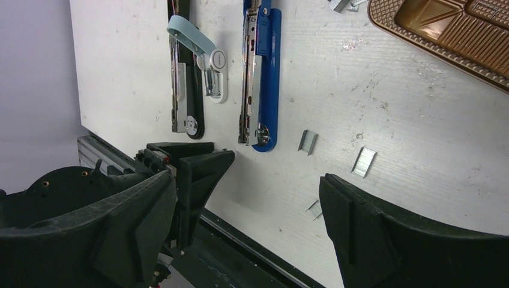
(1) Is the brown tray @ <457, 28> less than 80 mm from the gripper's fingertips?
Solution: nope
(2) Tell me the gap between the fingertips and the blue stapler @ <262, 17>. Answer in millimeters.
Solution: 175 mm
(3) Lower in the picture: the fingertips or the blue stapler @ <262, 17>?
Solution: the fingertips
